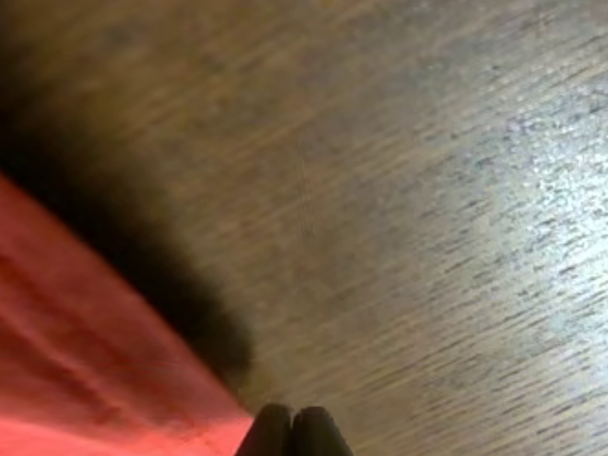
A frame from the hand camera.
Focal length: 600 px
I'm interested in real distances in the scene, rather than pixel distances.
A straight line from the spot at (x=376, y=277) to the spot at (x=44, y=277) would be 5.1 cm long.
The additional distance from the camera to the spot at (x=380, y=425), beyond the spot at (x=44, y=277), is 2.9 cm.
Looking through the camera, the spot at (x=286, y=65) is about 7.8 cm away.
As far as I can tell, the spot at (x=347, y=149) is 8.5 cm from the camera.
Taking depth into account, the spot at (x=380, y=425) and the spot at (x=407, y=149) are 5.7 cm apart.
